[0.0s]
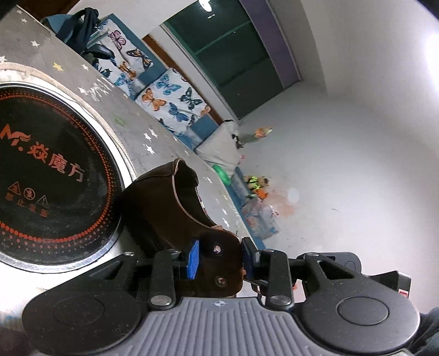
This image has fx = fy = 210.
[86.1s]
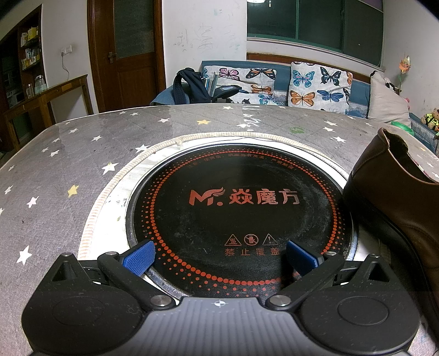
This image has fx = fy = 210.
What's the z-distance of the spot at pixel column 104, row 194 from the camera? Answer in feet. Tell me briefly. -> Approximately 0.7 ft.
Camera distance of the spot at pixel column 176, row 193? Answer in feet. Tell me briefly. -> Roughly 0.7 ft.
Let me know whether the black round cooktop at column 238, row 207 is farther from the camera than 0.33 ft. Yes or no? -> Yes
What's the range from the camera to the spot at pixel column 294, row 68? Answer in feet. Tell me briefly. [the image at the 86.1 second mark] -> Estimated at 4.8 ft.
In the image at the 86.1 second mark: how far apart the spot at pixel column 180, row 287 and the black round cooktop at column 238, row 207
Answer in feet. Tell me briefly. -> Approximately 0.3 ft.
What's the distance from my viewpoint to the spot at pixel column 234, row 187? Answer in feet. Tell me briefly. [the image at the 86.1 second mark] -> Estimated at 0.7 ft.
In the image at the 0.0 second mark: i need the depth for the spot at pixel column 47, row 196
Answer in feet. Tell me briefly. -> The spot at pixel column 47, row 196 sits about 0.4 ft away.
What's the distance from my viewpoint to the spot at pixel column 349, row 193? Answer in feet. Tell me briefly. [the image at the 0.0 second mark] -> Roughly 6.3 ft from the viewpoint.
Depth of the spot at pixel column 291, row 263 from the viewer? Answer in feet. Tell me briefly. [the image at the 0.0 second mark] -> The camera is 0.3 ft from the spot at pixel column 291, row 263.
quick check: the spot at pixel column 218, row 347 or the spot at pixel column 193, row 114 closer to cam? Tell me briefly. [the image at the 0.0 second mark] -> Should be the spot at pixel column 218, row 347.
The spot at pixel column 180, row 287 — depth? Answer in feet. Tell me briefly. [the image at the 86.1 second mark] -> About 0.4 ft from the camera.
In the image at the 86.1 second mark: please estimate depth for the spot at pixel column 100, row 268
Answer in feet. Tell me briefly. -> The spot at pixel column 100, row 268 sits about 0.3 ft away.
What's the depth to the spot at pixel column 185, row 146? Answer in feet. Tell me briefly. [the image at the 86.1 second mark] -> Depth: 0.9 ft.
